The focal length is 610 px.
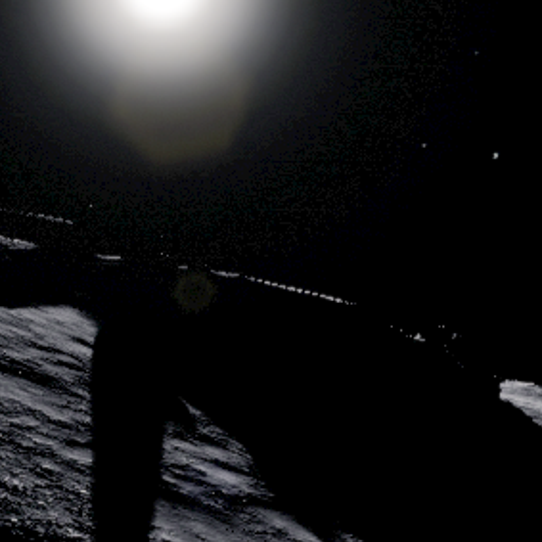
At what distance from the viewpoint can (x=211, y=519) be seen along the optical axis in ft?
21.1

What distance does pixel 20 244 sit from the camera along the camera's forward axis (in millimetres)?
30971

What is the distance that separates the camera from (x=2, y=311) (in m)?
13.9

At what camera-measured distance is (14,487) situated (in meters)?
5.36

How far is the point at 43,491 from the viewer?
18.1 feet

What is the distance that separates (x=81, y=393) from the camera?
9.49 meters

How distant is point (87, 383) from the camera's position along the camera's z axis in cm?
1024

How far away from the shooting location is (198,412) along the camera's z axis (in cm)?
1124

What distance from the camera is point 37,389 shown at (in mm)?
8767
